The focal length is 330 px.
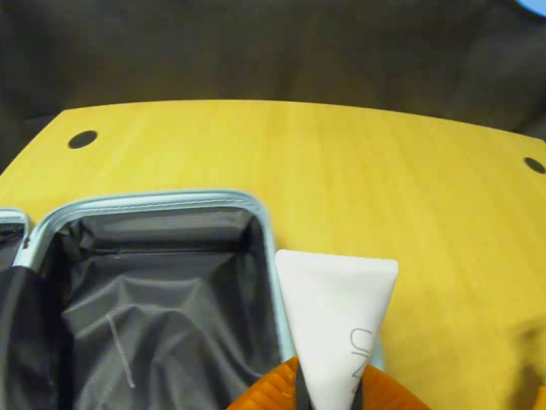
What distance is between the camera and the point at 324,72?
55.4 centimetres

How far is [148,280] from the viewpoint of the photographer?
28.4 cm

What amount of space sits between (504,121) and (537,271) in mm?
472

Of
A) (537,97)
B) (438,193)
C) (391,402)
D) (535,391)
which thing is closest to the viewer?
(391,402)

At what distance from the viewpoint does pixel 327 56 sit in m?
0.529

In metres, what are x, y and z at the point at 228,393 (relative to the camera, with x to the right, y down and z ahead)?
(-0.043, 0.166, 0.219)

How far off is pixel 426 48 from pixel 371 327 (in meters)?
0.591

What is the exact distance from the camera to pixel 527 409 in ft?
0.579

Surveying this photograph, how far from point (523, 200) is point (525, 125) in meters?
0.343

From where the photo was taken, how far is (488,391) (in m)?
0.202

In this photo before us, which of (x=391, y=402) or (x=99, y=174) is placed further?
(x=99, y=174)

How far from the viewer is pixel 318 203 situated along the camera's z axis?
389 millimetres

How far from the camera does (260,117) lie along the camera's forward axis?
1.808ft

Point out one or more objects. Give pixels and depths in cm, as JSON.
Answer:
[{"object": "white tube", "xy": [335, 328], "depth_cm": 12.1}, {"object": "pale-blue suitcase", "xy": [96, 337], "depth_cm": 24.7}]

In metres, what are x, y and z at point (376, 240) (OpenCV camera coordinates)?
(0.114, 0.044, 0.344)

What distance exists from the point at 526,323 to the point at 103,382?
42.8 centimetres

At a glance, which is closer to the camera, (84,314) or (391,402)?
(391,402)

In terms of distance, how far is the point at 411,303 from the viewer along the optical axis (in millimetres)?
281
